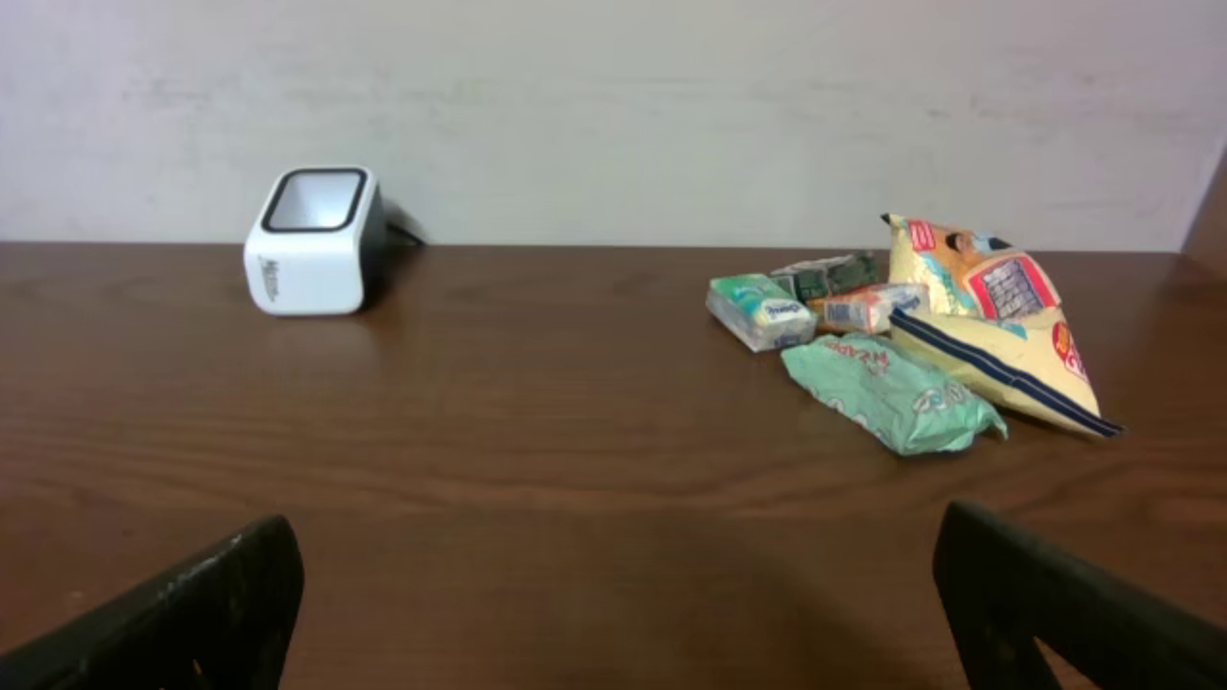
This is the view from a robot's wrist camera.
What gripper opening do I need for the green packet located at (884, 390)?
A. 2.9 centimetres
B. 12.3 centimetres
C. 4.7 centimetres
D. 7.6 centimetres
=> C
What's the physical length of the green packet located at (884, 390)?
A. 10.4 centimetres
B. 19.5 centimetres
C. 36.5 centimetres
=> A
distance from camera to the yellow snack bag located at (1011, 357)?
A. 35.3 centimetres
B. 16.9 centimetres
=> A
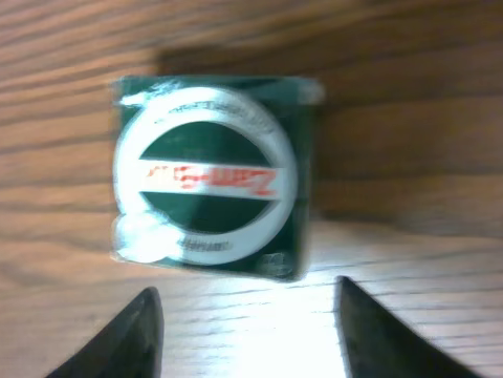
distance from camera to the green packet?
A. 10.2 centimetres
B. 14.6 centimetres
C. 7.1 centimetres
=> A
